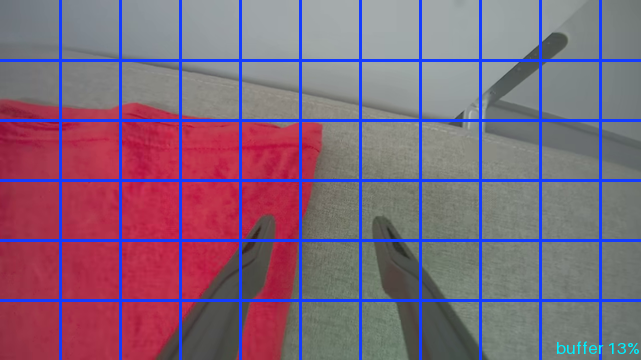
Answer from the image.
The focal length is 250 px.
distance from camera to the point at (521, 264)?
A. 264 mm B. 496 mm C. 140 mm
C
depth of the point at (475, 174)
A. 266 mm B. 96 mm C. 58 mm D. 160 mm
D
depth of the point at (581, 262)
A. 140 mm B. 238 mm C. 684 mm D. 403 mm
A
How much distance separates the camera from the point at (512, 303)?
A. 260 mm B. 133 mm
B
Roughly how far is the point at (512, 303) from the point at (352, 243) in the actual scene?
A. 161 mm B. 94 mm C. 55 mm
B
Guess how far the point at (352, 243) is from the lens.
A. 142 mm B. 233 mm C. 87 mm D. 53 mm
A
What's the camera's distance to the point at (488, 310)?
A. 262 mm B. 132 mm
B
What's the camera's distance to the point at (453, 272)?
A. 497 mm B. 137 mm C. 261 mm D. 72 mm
B
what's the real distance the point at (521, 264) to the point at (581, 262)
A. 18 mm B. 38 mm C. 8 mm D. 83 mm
B
